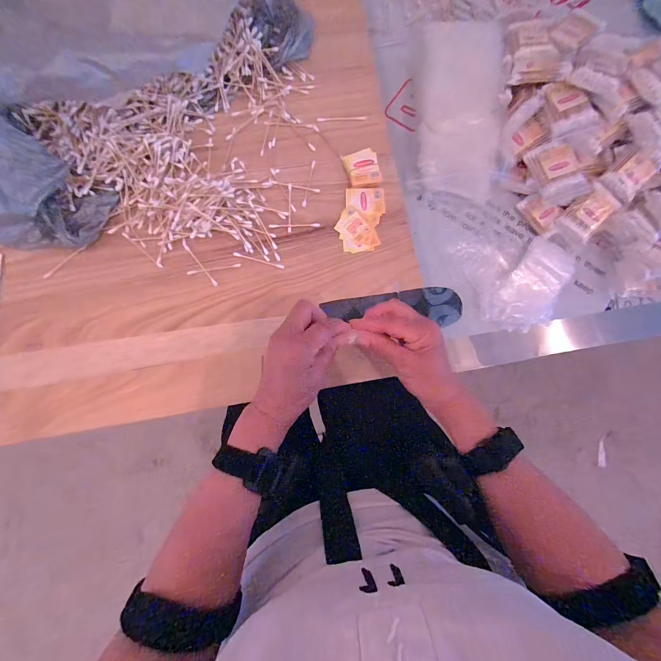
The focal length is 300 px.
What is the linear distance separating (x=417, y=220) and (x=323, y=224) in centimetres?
16.9

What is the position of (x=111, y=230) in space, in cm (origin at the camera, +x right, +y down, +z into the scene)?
(-29.8, -13.6, 40.8)

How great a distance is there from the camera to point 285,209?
16.65 inches

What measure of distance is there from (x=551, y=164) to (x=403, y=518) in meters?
0.52

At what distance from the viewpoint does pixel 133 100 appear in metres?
0.41

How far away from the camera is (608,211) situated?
44.8 centimetres

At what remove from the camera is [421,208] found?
19.23 inches

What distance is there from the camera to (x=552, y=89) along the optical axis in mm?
422

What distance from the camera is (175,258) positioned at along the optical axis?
41.0 cm

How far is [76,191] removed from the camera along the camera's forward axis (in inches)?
15.62

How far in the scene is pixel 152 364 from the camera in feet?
1.27

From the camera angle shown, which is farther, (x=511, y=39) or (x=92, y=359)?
(x=511, y=39)

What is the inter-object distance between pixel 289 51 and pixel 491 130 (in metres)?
0.32

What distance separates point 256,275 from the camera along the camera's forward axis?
16.33 inches

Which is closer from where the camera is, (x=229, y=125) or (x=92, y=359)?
(x=92, y=359)

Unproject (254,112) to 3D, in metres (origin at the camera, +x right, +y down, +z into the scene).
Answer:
(-0.111, -0.319, 0.439)

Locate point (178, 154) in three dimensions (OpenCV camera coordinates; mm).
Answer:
(-212, -245, 417)

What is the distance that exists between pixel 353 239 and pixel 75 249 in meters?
0.38

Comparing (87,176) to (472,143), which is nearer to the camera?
(87,176)

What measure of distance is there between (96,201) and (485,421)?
1.805ft

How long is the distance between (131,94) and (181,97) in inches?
2.61
